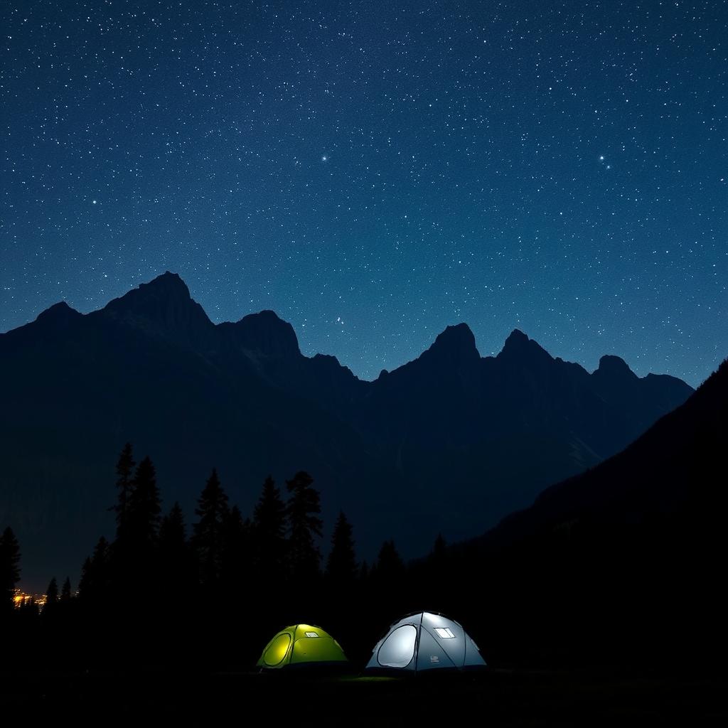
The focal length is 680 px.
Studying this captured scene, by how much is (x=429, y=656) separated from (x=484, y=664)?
2.71 meters

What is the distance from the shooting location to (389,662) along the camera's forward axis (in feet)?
80.8

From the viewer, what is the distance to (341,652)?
2806cm

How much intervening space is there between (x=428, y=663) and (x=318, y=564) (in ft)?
104

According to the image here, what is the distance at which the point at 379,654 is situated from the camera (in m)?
25.2

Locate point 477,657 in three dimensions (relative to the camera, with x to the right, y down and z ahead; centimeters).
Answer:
(421, 1089, 2517)

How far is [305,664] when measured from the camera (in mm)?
26484

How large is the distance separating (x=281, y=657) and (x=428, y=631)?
255 inches

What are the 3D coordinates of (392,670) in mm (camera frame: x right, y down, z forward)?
(1004, 10938, 24219)

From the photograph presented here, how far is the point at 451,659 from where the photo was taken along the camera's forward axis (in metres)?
24.2

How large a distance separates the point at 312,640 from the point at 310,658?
726 millimetres

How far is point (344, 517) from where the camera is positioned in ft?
210

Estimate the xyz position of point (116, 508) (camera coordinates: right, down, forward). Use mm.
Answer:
(-19356, 11335, 53094)

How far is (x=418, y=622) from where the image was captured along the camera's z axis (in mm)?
24484

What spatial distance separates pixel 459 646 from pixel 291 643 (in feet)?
22.1

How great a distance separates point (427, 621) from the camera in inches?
960

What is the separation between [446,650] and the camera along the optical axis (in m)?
24.2

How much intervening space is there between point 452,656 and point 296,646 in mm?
6340
